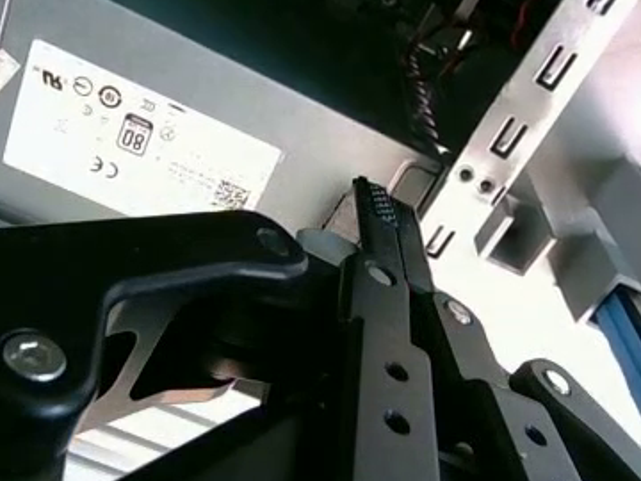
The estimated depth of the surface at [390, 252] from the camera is 13.5 centimetres.
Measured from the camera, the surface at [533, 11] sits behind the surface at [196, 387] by 8.4 centimetres.
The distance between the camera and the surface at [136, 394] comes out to 9.8 centimetres.
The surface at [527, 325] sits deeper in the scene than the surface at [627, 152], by 6.4 centimetres.
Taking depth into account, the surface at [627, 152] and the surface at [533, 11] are 21.0 centimetres apart.
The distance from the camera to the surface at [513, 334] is 43.9 centimetres.
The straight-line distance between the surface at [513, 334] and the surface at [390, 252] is 32.7 centimetres.
